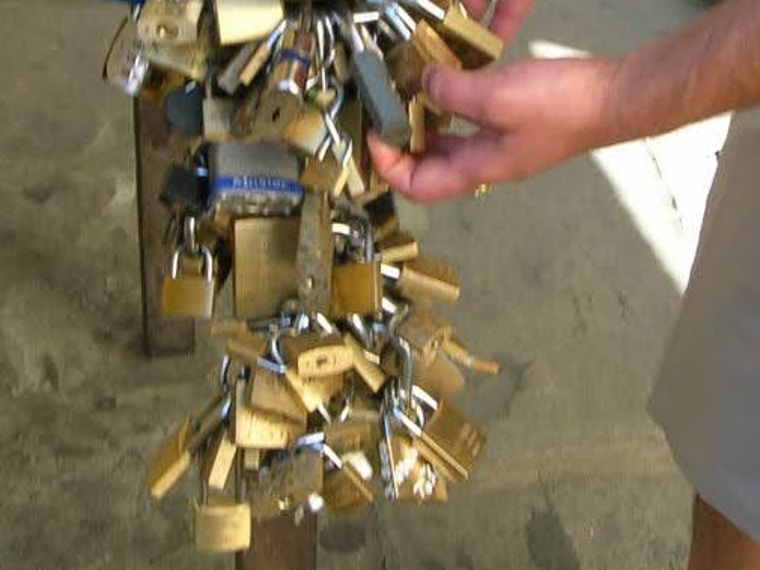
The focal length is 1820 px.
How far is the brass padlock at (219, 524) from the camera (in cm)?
126.1
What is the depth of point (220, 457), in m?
1.265
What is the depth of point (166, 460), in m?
1.291
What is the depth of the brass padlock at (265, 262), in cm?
123.3
